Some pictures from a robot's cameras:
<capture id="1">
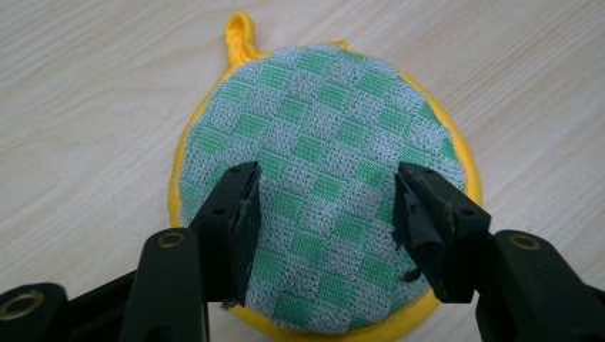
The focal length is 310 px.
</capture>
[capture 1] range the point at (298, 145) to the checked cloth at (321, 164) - 1 cm.
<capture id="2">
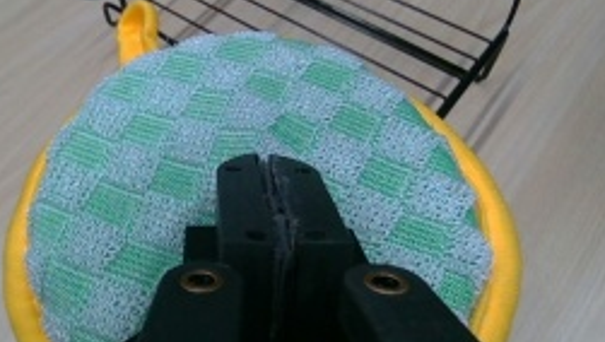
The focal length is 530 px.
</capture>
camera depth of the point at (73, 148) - 14 cm.
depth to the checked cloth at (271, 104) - 16 cm.
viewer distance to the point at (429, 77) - 34 cm.
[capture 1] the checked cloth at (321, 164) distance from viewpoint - 11 cm.
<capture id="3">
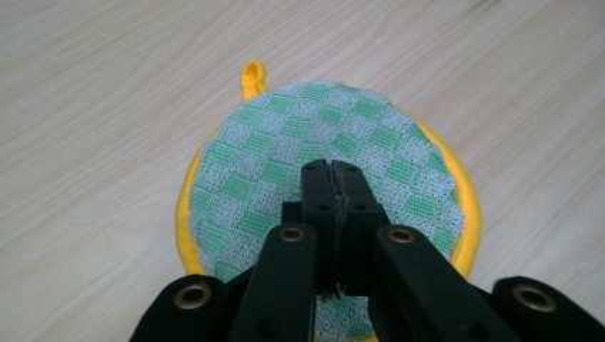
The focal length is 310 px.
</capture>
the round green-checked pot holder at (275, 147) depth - 15 cm.
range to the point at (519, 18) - 25 cm.
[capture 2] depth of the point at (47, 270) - 11 cm.
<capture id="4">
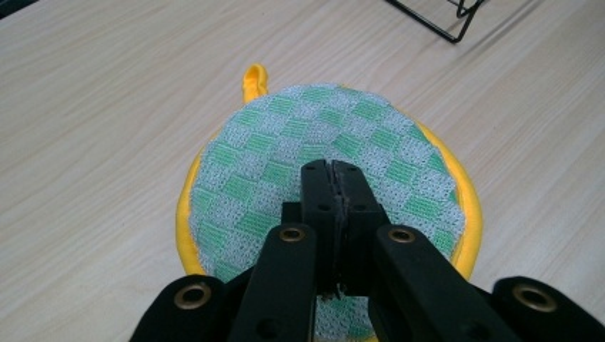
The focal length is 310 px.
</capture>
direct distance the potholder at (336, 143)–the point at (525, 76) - 22 cm.
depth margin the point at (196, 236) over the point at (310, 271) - 6 cm.
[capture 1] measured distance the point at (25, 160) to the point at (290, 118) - 13 cm.
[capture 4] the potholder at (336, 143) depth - 15 cm.
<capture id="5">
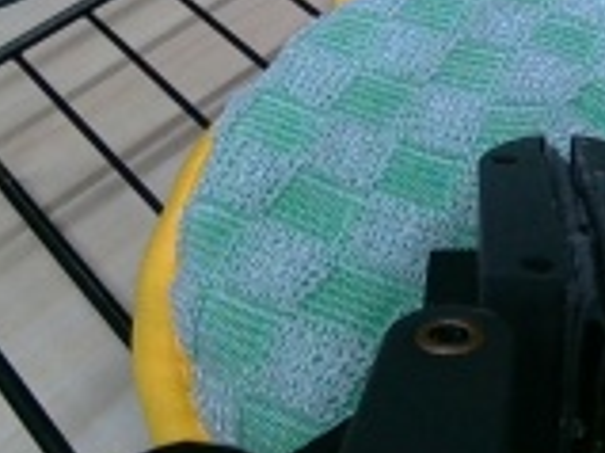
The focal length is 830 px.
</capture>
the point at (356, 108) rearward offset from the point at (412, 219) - 2 cm.
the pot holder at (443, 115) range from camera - 14 cm.
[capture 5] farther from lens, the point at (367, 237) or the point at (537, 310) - The point at (367, 237).
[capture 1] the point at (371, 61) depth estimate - 12 cm.
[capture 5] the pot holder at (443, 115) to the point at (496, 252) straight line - 6 cm.
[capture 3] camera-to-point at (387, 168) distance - 14 cm.
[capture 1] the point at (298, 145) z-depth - 11 cm.
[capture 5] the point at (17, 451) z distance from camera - 18 cm.
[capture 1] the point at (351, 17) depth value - 16 cm.
